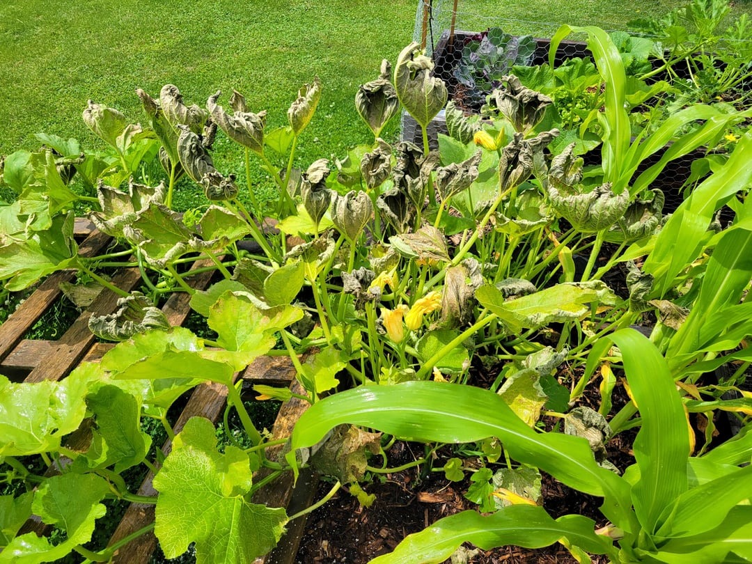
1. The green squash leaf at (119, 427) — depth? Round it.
1.2 metres
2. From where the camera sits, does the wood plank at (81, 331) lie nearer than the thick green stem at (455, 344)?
No
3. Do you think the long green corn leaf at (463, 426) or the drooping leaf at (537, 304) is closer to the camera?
The long green corn leaf
